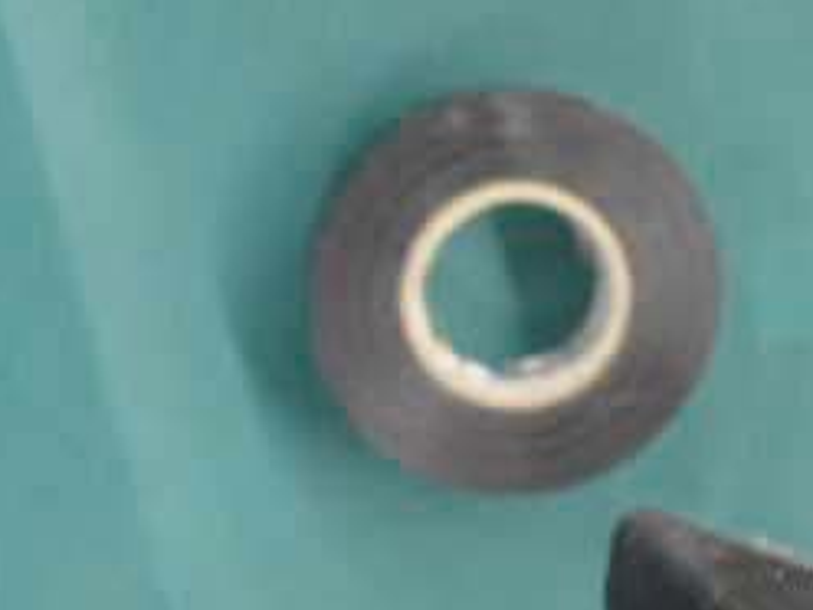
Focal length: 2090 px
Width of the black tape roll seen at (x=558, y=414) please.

6.6 cm

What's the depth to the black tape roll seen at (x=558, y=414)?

34.4 cm

